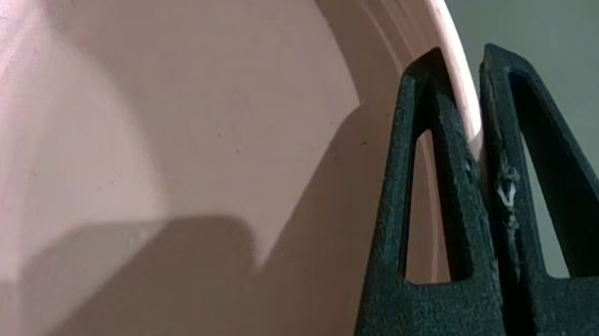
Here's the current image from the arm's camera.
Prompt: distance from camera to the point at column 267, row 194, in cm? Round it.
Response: ~20 cm

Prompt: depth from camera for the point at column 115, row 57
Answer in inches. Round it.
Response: ~9 in

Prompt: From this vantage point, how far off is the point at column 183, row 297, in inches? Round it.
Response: ~8 in

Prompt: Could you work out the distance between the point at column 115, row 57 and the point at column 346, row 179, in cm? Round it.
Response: ~8 cm

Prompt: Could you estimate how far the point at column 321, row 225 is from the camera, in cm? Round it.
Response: ~18 cm

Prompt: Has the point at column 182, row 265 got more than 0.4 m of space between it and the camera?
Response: No

